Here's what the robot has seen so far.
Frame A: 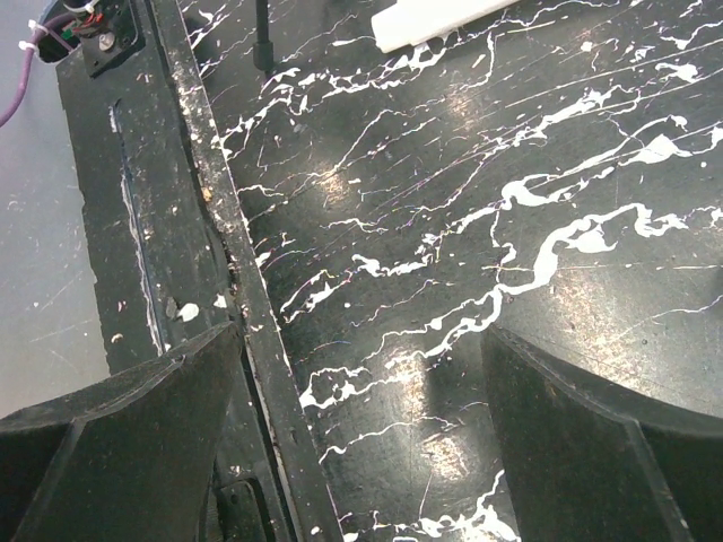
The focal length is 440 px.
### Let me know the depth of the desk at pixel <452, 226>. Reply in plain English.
27.6 centimeters, roughly.

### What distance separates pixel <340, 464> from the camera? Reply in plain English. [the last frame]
Approximately 27.0 centimeters.

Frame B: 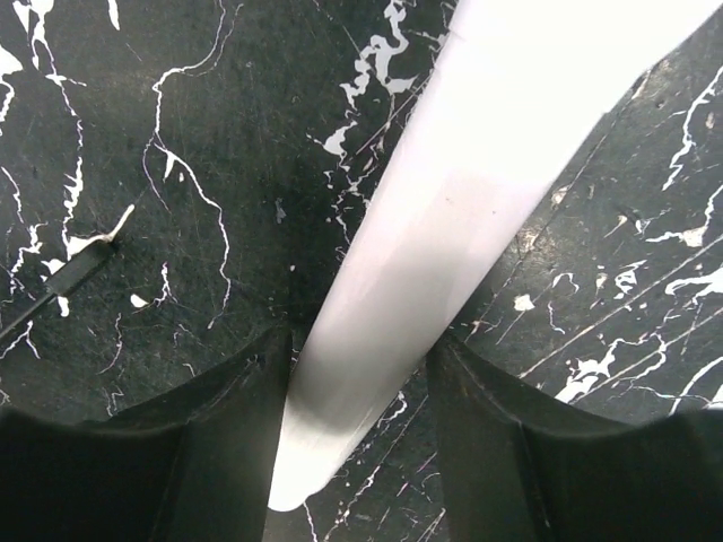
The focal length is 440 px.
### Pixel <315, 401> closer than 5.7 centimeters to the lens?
nope

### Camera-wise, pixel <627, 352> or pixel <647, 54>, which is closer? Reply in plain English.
It looks like pixel <647, 54> is nearer.

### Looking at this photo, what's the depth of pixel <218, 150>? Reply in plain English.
I'd estimate 13.0 centimeters.

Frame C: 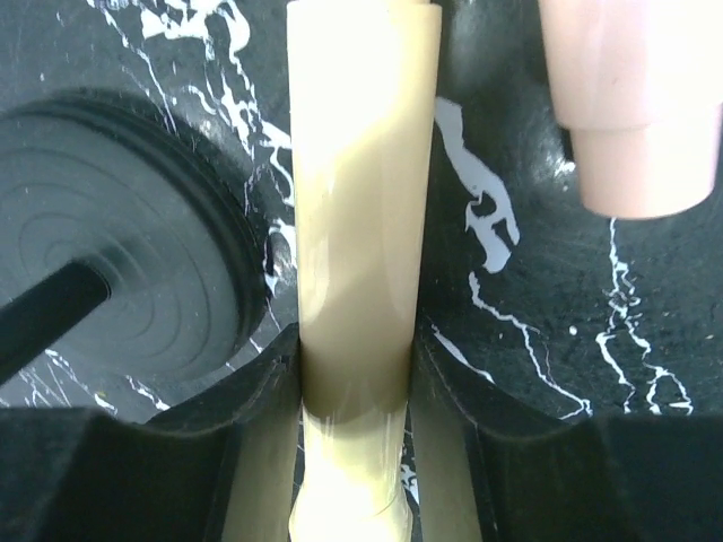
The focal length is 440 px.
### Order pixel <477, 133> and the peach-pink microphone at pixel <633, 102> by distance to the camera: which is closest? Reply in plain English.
Going with the peach-pink microphone at pixel <633, 102>.

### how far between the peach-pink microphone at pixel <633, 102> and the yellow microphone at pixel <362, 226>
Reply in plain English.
Approximately 5.6 centimeters.

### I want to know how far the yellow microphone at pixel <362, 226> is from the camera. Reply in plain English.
Somewhere near 10.0 centimeters.

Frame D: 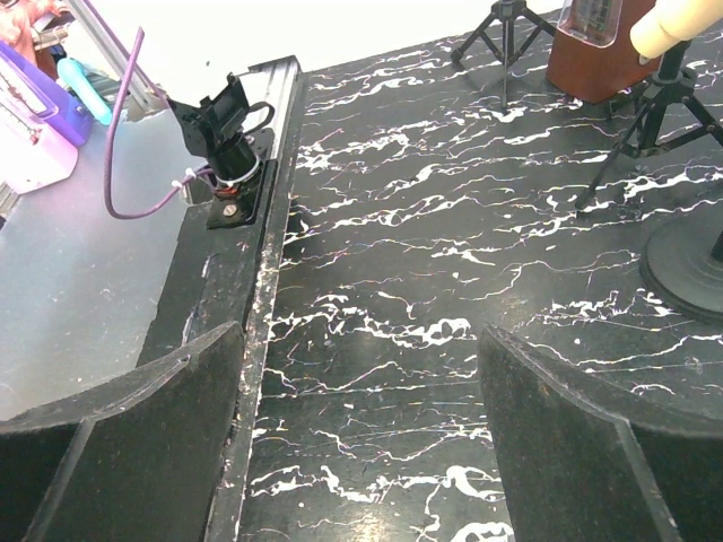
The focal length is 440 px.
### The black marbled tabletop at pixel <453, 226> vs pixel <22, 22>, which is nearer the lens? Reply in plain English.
Pretty sure it's the black marbled tabletop at pixel <453, 226>.

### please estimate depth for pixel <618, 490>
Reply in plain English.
Somewhere near 6.7 centimeters.

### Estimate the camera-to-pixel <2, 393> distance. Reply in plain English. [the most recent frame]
It's roughly 51.3 centimeters from the lens.

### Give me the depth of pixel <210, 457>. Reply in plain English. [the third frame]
Its depth is about 5.0 centimeters.

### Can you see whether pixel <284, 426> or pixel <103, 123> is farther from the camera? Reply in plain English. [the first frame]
I'd go with pixel <103, 123>.

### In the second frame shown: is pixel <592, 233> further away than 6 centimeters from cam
yep

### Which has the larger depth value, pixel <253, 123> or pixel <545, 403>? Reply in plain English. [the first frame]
Pixel <253, 123> is the farther one.

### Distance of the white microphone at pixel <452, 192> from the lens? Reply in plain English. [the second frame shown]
It's 9.5 centimeters away.

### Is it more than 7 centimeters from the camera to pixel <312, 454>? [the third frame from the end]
yep

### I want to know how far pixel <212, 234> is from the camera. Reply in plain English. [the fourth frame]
58.0 centimeters from the camera.

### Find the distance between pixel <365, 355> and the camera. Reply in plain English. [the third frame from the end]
12.3 centimeters or so.

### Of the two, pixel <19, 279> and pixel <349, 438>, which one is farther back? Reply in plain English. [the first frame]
I'd go with pixel <19, 279>.

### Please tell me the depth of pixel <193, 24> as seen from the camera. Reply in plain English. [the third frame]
Somewhere near 11.4 centimeters.

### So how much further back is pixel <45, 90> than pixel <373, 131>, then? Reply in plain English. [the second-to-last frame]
Around 4.4 centimeters deeper.

